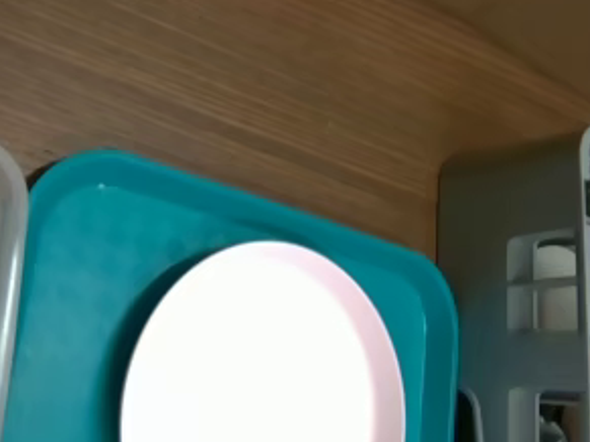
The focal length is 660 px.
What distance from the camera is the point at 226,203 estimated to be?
0.362m

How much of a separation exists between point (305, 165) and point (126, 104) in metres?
0.126

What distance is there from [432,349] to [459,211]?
101 mm

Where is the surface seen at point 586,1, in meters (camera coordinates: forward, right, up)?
(0.527, 0.213, 0.163)

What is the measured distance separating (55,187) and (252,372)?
0.147 meters

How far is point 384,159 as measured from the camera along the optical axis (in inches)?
18.63

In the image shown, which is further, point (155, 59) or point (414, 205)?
point (414, 205)

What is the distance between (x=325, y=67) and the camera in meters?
0.451

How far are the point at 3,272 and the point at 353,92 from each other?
1.042ft

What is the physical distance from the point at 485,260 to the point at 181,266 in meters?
0.218

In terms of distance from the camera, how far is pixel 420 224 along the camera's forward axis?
0.487 metres

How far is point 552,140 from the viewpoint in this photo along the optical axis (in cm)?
45.7

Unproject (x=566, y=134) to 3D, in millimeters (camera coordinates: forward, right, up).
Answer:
(452, 171, 55)

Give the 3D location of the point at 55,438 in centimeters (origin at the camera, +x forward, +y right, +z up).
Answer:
(29.1, -11.1, -10.2)

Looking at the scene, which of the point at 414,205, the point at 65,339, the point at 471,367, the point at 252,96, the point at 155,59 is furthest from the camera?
the point at 414,205

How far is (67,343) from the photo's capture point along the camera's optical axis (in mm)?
302

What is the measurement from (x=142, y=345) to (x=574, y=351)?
0.252 metres

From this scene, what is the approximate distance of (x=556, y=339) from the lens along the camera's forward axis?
41.4 centimetres

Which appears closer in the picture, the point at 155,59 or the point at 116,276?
the point at 116,276

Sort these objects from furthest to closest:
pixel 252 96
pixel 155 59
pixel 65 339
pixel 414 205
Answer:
pixel 414 205
pixel 252 96
pixel 155 59
pixel 65 339

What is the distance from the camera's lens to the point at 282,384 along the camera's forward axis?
375mm

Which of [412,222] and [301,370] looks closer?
[301,370]

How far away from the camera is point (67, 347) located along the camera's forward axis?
0.991 feet
